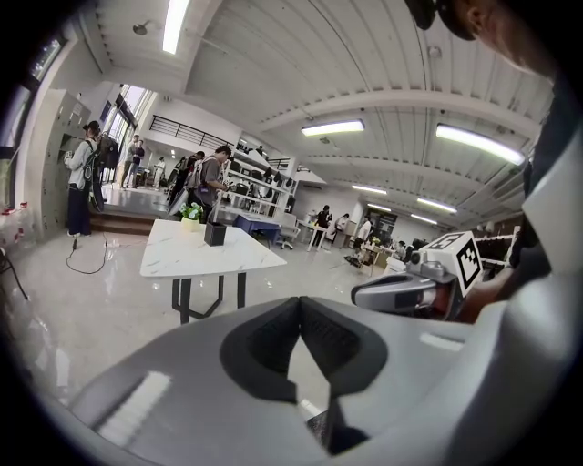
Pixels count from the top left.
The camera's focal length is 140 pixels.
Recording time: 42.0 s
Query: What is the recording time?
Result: The recording time is 42.0 s.
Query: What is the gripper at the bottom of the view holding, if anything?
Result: Nothing visible
Query: Verify: the spot at (232, 118) has smaller depth from the camera than the holder at (214, 234). Reply YES or NO.
Result: NO
Query: Please report the distance between the lens and the spot at (410, 152). No need to be exact. Answer in a sentence.
Result: It's about 7 ft away.
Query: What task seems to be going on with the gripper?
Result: Unclear; no object is being handled yet
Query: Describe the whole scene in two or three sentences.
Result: A wide-angle view shows a large, bright room with a glossy floor, a white corrugated ceiling and long strip lights. A white table with a small potted plant and a dark container stands in the middle, with shelves and several people further back. A person is close to the camera on the right, beside a device with a black-and-white marker on it.
